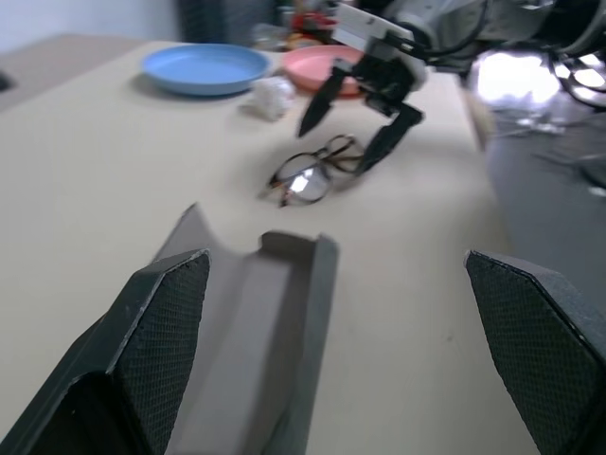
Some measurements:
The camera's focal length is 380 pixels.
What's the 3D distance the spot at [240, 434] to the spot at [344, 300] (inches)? About 4.1 in
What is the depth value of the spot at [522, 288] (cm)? About 7.7 cm
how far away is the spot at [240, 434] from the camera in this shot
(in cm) About 18.5 cm
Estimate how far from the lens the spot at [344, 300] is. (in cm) About 25.2 cm
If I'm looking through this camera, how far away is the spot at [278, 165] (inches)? About 15.3 in
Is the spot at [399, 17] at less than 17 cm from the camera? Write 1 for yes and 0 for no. 0
